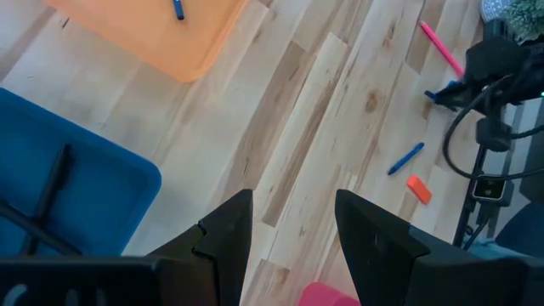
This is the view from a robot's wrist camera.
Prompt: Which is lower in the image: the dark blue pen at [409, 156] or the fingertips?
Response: The fingertips are lower in the image.

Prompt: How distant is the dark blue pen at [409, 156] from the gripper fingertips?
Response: The fingertips are 15.1 inches from the dark blue pen at [409, 156].

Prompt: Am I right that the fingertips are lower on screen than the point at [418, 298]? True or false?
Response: False.

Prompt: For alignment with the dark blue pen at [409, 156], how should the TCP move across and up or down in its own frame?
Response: The alignment correction needed for the dark blue pen at [409, 156] in gripper coordinates is 8.0 inches to the right and 3.7 inches down.

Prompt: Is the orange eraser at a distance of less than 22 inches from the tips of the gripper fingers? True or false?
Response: True

